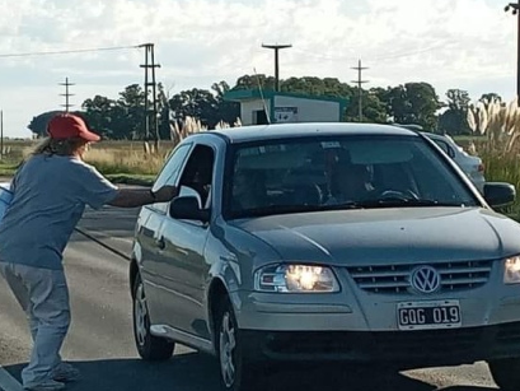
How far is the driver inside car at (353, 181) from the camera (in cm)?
1014.8
